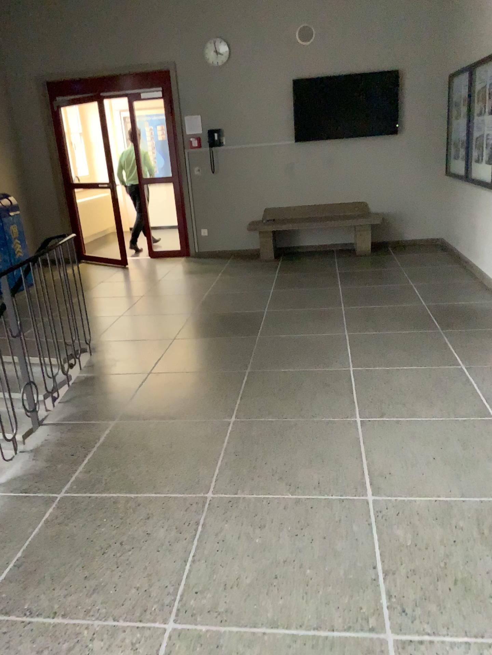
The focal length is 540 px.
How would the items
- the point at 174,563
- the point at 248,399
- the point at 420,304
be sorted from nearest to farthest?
1. the point at 174,563
2. the point at 248,399
3. the point at 420,304

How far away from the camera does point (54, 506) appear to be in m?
2.38

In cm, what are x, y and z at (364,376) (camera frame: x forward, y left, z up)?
(343, -75, -35)

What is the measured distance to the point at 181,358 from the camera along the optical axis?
156 inches

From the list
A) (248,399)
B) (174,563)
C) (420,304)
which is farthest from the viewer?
(420,304)

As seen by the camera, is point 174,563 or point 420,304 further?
point 420,304

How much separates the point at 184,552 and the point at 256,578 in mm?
310

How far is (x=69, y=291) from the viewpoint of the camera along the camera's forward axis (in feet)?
12.7

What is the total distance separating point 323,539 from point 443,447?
876mm

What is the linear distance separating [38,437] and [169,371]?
1.02 m

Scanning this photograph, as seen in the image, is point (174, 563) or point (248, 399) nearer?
point (174, 563)

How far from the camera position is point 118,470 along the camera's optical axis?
262 centimetres

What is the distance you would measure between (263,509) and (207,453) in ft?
1.78

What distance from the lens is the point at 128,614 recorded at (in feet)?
5.90

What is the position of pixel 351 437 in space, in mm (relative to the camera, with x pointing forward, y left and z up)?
(2740, -535, -591)

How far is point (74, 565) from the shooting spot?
2.03 meters

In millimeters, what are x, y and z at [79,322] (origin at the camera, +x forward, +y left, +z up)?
(3816, 1161, -15)

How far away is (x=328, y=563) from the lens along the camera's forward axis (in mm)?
1940

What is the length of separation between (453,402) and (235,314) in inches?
87.7

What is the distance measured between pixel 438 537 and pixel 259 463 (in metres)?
0.87

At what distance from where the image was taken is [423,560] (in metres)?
1.92

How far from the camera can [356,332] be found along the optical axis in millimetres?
4199

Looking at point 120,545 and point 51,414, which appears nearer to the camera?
point 120,545
